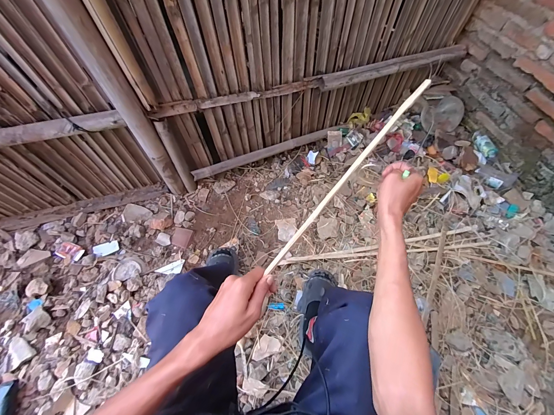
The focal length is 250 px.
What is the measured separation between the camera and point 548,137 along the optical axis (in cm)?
107.7

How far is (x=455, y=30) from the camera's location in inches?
46.44

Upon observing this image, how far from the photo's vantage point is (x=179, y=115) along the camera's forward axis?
982mm

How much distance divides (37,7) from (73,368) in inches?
43.93

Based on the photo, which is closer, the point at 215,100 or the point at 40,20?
the point at 40,20

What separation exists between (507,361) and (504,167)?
88.3 cm

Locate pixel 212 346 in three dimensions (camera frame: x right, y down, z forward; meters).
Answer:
(-0.087, 0.188, 0.341)

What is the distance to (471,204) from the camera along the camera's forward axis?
117.4 cm

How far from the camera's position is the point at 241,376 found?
875 millimetres

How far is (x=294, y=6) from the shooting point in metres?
0.832

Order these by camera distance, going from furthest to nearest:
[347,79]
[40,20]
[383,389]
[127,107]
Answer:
[347,79], [127,107], [40,20], [383,389]

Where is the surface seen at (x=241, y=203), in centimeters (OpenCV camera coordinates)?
(-17.5, -2.1, 124.3)

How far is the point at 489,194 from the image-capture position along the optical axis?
1.199 m

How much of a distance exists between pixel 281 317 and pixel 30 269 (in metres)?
1.110

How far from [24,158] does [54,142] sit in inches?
6.03

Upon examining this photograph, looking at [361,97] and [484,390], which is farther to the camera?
[361,97]

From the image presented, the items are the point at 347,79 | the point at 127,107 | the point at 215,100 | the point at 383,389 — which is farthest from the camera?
the point at 347,79

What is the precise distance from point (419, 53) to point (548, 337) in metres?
1.264

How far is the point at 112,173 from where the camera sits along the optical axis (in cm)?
114.3

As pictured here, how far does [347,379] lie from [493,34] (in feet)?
5.187

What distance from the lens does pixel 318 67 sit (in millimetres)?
1048

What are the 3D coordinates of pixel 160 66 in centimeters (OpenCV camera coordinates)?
(-38.0, -46.0, 82.2)
